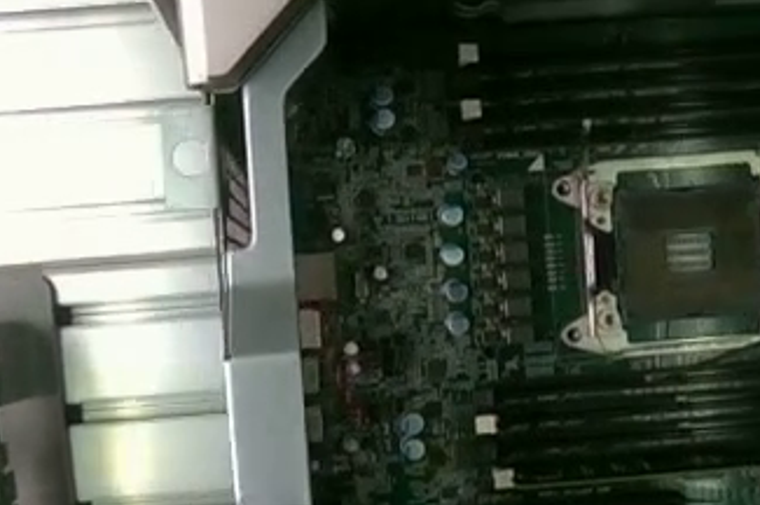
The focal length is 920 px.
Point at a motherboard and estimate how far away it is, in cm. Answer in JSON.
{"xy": [676, 302], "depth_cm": 35.4}
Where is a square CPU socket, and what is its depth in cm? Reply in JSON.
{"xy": [693, 234], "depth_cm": 35.4}
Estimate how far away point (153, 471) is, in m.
0.371
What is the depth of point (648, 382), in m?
0.355
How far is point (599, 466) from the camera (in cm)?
35.1
